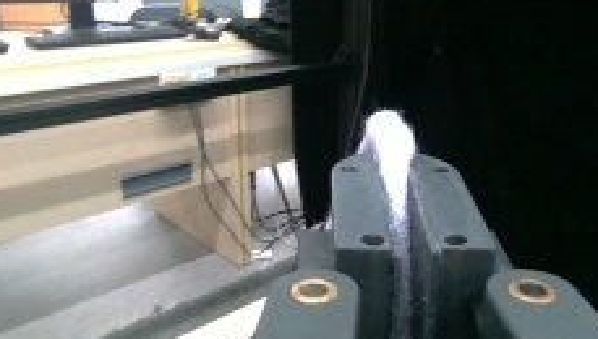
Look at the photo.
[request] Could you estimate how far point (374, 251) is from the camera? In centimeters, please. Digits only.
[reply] 7.9
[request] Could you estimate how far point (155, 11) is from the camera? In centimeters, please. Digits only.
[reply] 201.2
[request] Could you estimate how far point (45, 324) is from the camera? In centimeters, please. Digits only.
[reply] 162.0
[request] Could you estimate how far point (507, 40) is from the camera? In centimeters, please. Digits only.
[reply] 137.4
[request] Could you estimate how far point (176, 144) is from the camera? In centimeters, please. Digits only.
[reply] 165.7
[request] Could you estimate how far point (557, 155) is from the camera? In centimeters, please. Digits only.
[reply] 133.0
